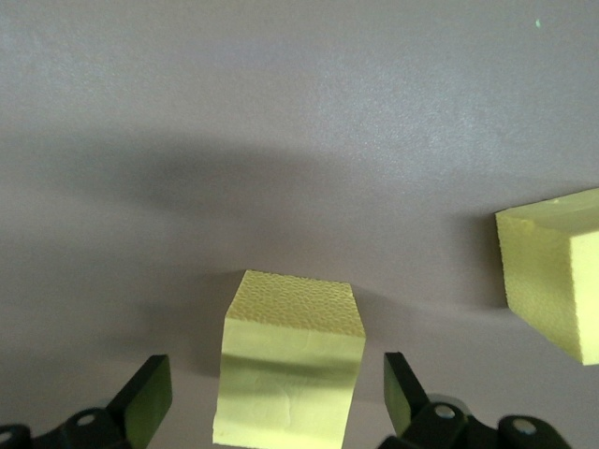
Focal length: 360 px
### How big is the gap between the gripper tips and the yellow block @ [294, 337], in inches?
0.8

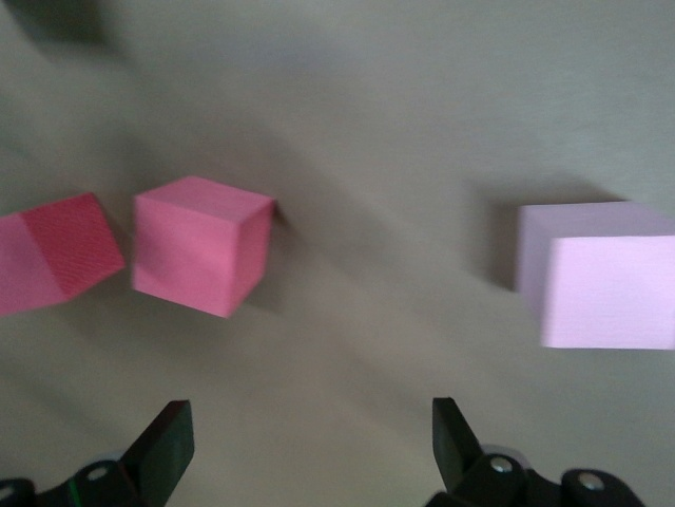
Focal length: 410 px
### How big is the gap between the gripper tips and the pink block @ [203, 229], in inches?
4.3

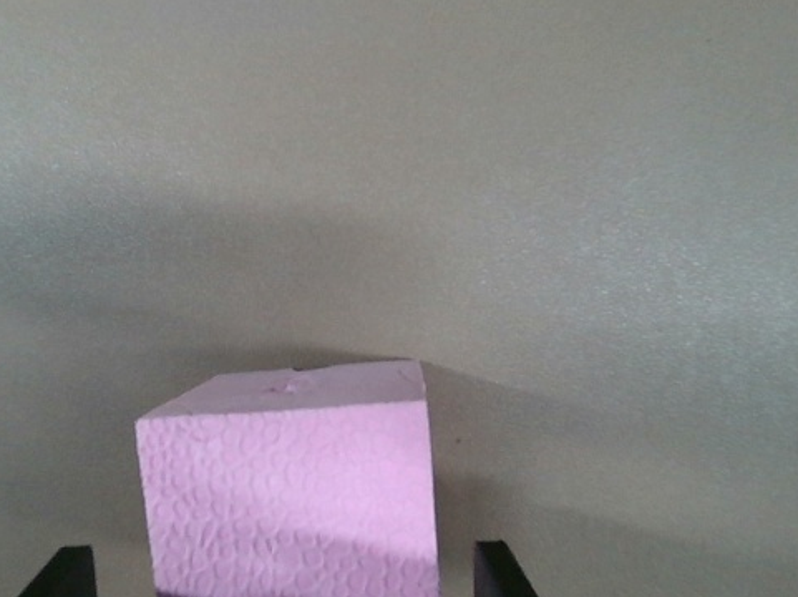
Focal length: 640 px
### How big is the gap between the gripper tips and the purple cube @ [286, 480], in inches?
1.7

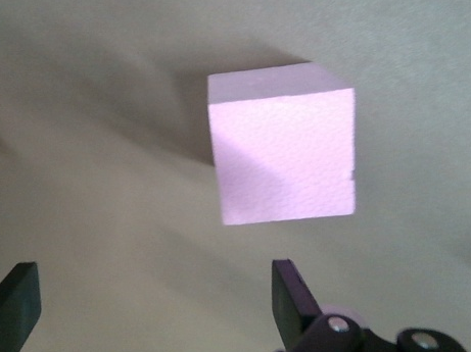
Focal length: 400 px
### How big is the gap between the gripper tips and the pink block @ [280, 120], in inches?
3.1

